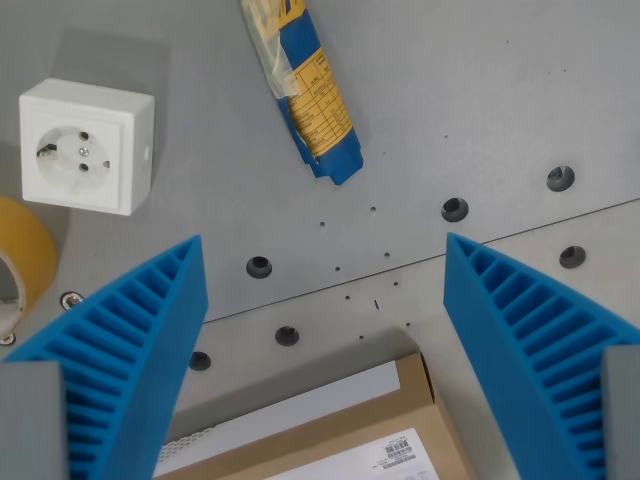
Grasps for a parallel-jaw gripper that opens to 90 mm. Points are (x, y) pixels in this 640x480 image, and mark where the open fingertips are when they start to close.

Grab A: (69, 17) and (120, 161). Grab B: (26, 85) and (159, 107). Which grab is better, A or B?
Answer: B

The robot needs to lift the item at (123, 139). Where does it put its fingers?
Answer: [[16, 82], [168, 110]]

